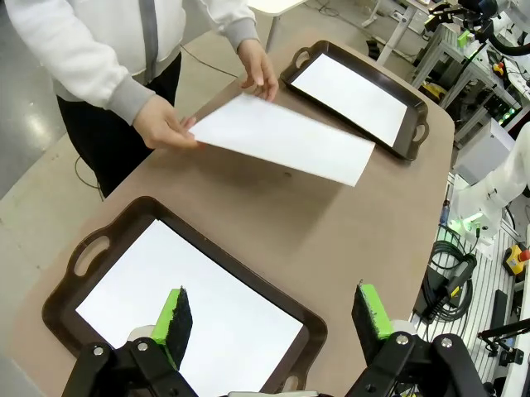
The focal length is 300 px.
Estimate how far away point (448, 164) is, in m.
0.73
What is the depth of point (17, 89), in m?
1.57
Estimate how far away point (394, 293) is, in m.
0.53
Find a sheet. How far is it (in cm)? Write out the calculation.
Pixel: (258, 128)
Opposite edges: (211, 114), (368, 160)
Size in pixels = √((368 − 211)² + (160 − 114)²) = 164 px
Physical size ≈ 30.7 cm
Depth = focal length × physical size / size in pixels = 300 × 30.7 / 164 = 56.2 cm
